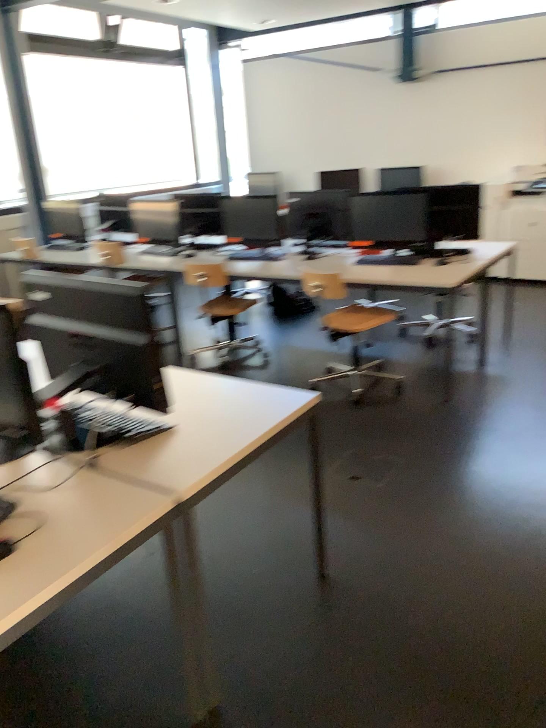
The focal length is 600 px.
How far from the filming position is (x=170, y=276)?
14.5 ft

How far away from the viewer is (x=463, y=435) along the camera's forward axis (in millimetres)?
3301

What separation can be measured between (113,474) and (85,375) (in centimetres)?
31

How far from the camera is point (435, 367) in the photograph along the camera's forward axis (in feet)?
13.7

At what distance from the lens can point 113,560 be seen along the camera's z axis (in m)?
1.38

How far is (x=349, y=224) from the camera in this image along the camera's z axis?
4.23 meters

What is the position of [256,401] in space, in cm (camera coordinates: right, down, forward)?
(-5, 15, 208)

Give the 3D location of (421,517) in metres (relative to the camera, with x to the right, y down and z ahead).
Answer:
(0.64, 0.70, 2.61)

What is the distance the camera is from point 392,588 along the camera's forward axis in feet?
7.23

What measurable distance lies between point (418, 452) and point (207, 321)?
208 centimetres

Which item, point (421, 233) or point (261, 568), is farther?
point (421, 233)

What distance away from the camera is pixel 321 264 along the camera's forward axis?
13.3ft

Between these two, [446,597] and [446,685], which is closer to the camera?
[446,685]

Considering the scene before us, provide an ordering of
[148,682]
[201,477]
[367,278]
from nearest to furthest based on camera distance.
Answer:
[201,477]
[148,682]
[367,278]

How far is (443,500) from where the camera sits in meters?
2.72

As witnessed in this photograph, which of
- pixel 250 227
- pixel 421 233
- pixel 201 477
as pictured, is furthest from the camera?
pixel 250 227

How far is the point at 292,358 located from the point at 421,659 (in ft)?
9.55

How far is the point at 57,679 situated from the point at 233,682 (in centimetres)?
56

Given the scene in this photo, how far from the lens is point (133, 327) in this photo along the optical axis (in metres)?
1.61

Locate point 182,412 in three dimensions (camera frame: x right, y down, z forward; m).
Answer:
(-0.30, 0.19, 2.04)

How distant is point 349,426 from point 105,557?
2.33 m

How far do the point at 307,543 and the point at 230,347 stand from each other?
7.97ft

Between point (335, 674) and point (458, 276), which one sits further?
point (458, 276)
